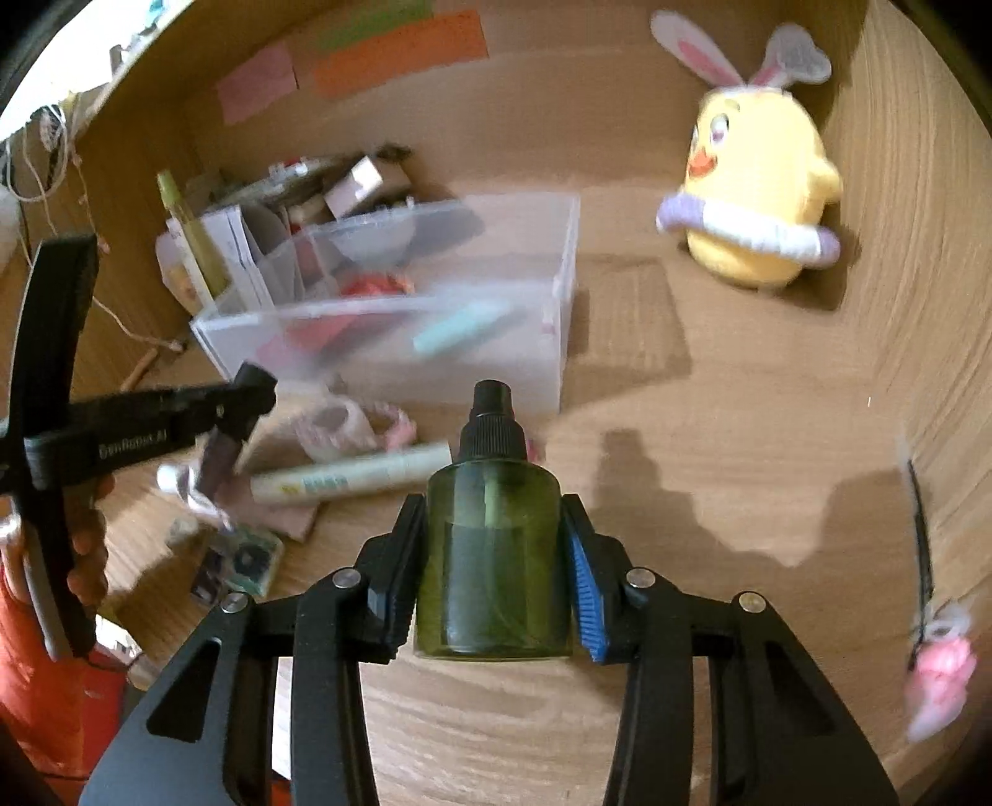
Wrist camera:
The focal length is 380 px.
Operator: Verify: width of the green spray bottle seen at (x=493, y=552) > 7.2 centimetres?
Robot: No
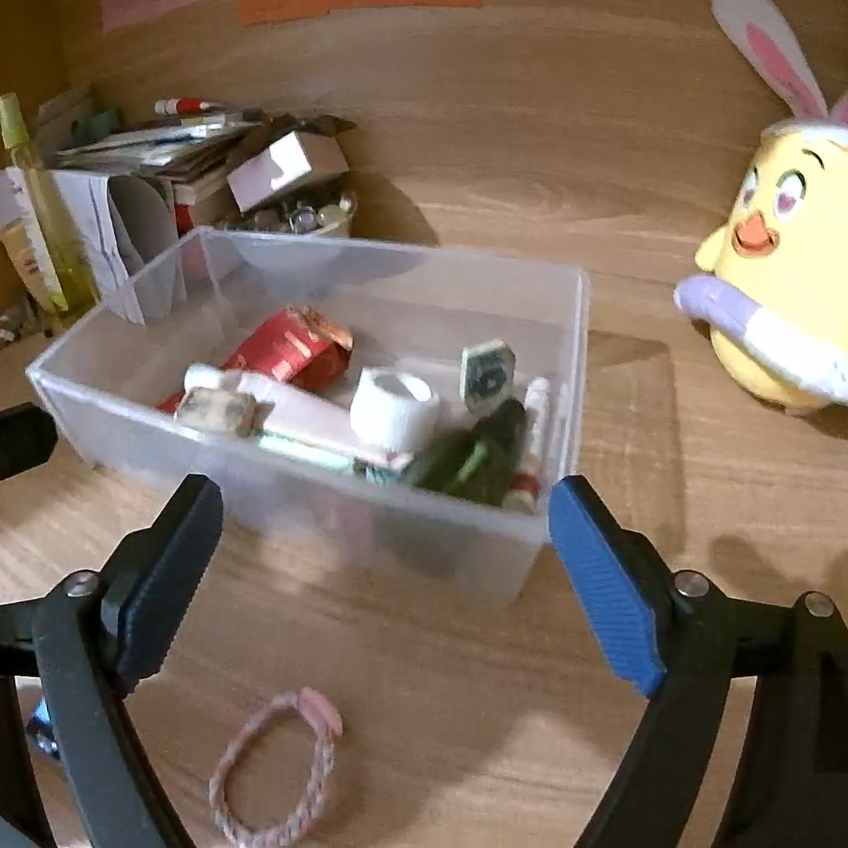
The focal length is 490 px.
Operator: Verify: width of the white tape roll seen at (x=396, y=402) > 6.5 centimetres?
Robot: No
